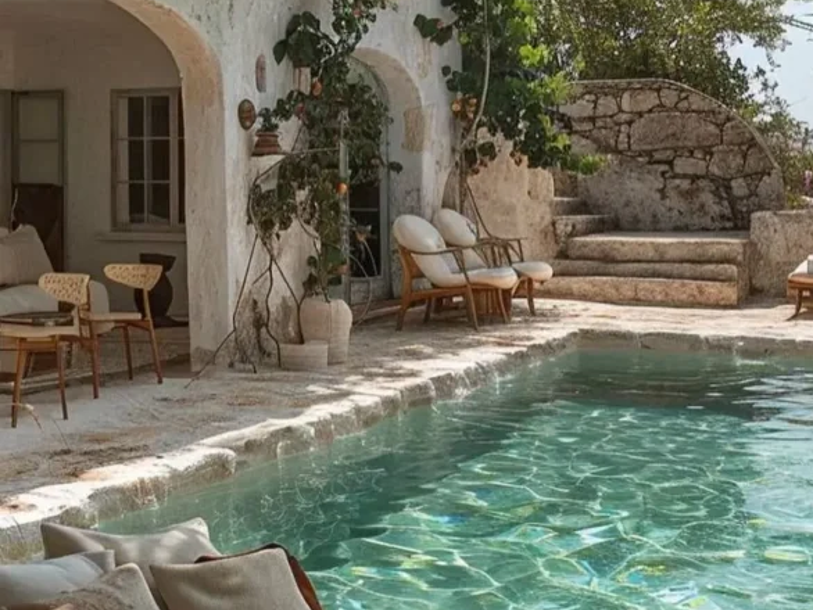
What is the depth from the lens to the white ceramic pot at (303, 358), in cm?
940.6
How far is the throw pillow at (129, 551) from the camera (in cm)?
300.0
